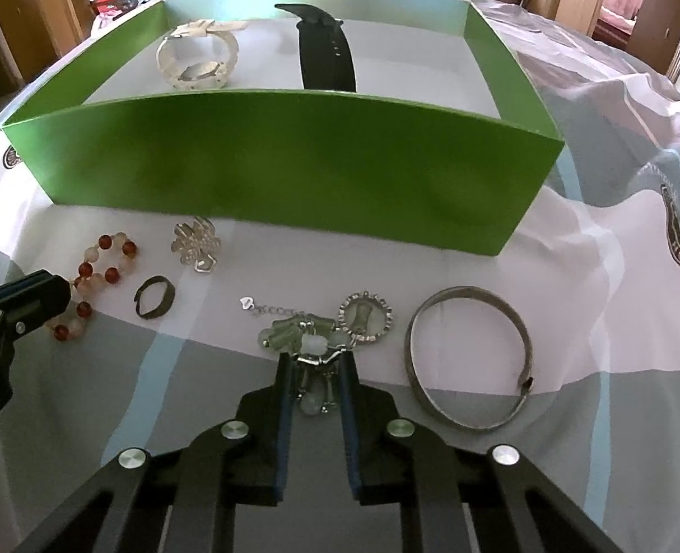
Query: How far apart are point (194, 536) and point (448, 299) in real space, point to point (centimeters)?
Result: 13.2 centimeters
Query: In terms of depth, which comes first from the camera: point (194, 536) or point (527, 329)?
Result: point (194, 536)
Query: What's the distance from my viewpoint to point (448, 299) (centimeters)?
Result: 14.8 centimeters
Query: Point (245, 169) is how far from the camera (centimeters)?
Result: 13.3 centimeters
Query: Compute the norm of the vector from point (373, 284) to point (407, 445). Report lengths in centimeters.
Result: 8.7 centimeters
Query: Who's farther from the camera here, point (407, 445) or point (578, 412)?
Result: point (578, 412)
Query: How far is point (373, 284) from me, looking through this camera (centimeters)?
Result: 15.0 centimeters
